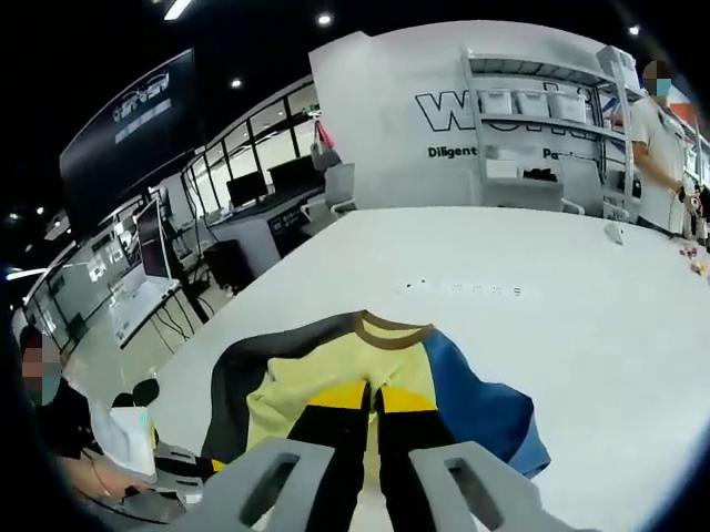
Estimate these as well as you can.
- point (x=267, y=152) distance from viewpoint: 3.43m
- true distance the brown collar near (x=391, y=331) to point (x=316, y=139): 2.52m
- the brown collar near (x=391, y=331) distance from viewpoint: 0.38m
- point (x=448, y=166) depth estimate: 2.22m
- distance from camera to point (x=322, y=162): 2.32m
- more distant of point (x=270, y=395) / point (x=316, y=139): Point (x=316, y=139)
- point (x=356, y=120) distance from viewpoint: 2.18m
